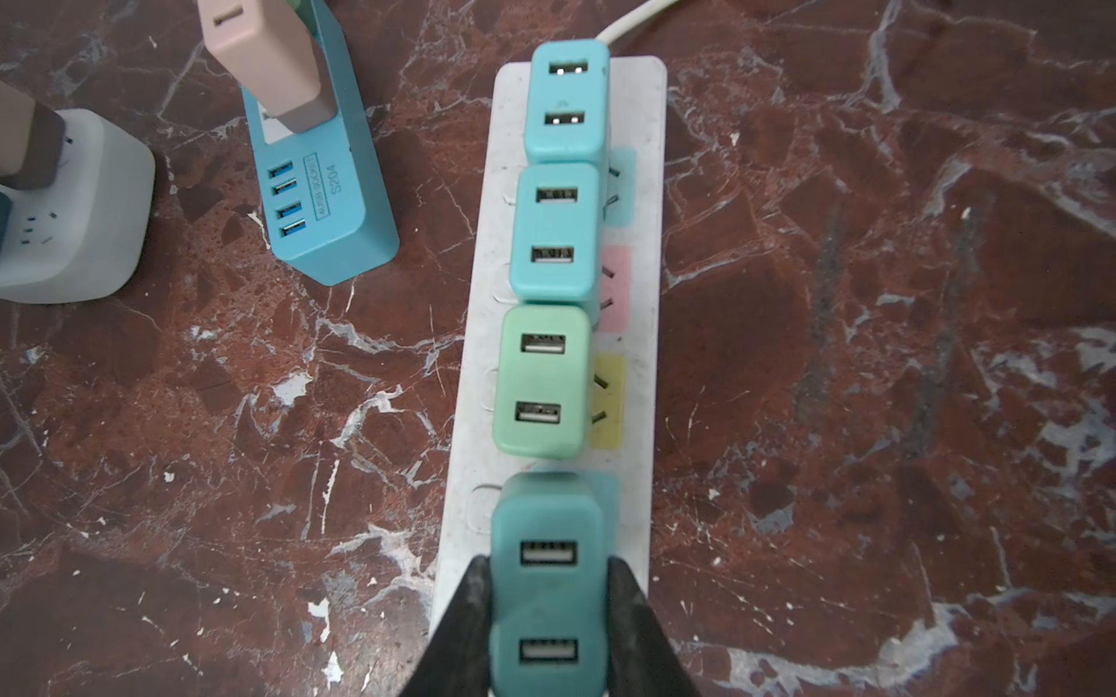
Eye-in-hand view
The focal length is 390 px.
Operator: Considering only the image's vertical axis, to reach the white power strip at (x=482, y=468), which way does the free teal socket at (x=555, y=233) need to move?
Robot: Down
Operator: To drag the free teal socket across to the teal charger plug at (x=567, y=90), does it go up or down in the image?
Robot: Up
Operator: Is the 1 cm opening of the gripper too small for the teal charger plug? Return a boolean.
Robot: True
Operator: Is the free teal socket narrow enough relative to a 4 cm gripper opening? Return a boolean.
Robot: True
